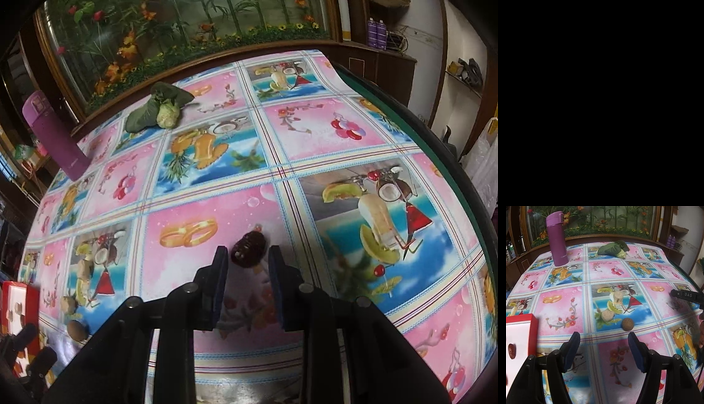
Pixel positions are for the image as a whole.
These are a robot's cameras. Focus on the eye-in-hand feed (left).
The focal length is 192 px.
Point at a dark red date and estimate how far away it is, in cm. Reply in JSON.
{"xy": [248, 250], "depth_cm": 12.8}
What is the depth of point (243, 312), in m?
0.110
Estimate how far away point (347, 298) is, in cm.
10.0
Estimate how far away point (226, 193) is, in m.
0.170
